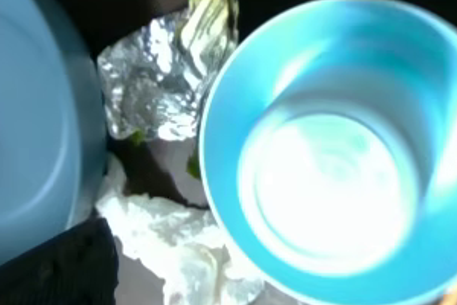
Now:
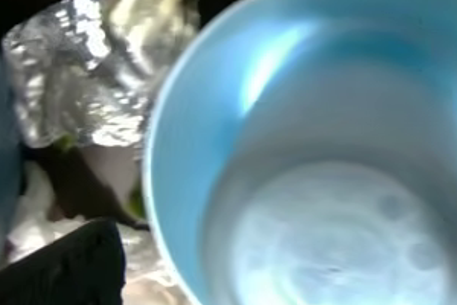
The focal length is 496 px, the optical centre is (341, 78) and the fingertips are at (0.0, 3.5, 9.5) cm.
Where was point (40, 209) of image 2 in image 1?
[118, 185]
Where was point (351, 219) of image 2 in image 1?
[335, 147]
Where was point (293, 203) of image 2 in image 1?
[300, 140]
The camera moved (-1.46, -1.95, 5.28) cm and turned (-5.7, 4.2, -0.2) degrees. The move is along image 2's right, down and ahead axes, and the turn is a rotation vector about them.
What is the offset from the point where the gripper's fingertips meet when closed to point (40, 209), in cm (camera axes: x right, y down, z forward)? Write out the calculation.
Match in image 1: (118, 185)
Lens distortion: small
With the camera's turn undone = (118, 185) rotated by (5.7, -4.2, 0.2) degrees = (77, 136)
Disparity in y = 136 - 209 = -73 px
Pixels from centre = 136 - 78 = 58 px
Depth = (focal length * move down - pixels from centre * move ahead) / disparity = (496 * (-1.95) - 58 * 5.28) / (-73) = (-967.2 - 306.24) / (-73) = -1273.44 / (-73) = 17.4 cm
Right of the camera = (x - centre x) * depth / focal length = (40 - 341) * 17.4 / 496 = -10.6 cm
Down from the camera = (y - centre y) * depth / focal length = (209 - 78) * 17.4 / 496 = 4.6 cm
Offset = (right, down, depth) - fingertips = (-10.6, 4.6, 17.4) - (0.0, 3.5, 9.5) = (-10.6, 1.1, 7.9) cm
Between the fingers? no
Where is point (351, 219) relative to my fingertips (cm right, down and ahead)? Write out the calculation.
Match in image 1: (335, 147)
Lens distortion: small
With the camera's turn undone = (335, 147) rotated by (5.7, -4.2, 0.2) degrees = (299, 97)
Disparity in y = 97 - 219 = -122 px
Pixels from centre = 97 - 78 = 19 px
Depth = (focal length * move down - pixels from centre * move ahead) / disparity = (496 * (-1.95) - 19 * 5.28) / (-122) = (-967.2 - 100.32) / (-122) = -1067.52 / (-122) = 8.8 cm
Right of the camera = (x - centre x) * depth / focal length = (351 - 341) * 8.8 / 496 = 0.2 cm
Down from the camera = (y - centre y) * depth / focal length = (219 - 78) * 8.8 / 496 = 2.5 cm
Offset = (right, down, depth) - fingertips = (0.2, 2.5, 8.8) - (0.0, 3.5, 9.5) = (0.2, -1.0, -0.7) cm
Between the fingers? maybe
